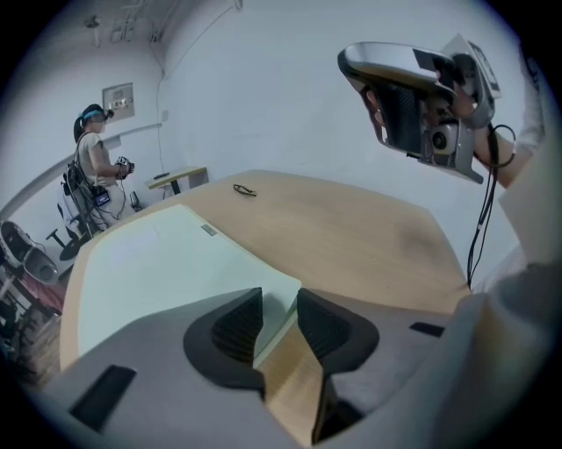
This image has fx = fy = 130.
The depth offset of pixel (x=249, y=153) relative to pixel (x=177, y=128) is -387 millimetres.
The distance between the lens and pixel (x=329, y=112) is 490 millimetres.
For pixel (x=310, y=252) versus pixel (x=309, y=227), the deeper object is pixel (x=309, y=227).
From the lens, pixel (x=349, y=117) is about 456 millimetres away.
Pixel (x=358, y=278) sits 194 millimetres from the camera.
